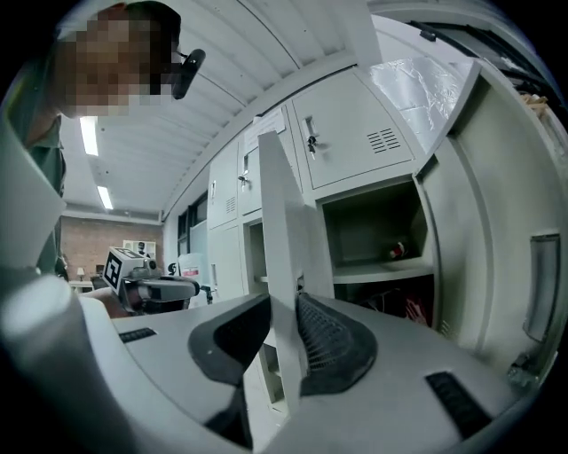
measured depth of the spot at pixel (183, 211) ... 3.11 m
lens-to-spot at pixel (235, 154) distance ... 0.58 m
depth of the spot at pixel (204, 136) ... 1.49 m
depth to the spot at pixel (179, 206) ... 2.81 m
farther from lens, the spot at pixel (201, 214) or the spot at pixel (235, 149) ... the spot at pixel (201, 214)
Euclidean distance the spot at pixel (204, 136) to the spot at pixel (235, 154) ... 1.57 m
